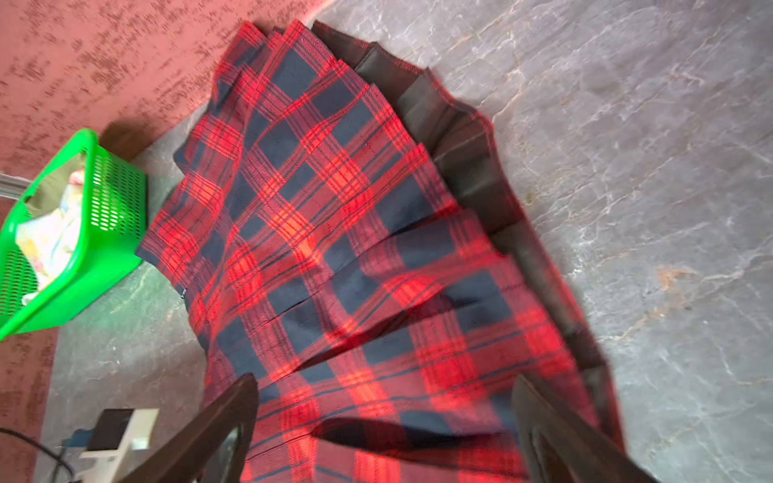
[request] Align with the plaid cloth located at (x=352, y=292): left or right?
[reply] Left
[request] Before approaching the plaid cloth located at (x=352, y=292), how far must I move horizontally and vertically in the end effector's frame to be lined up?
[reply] 2.4 centimetres left, then 7.1 centimetres down
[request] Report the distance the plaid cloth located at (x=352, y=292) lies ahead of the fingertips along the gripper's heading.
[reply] Approximately 14.1 centimetres
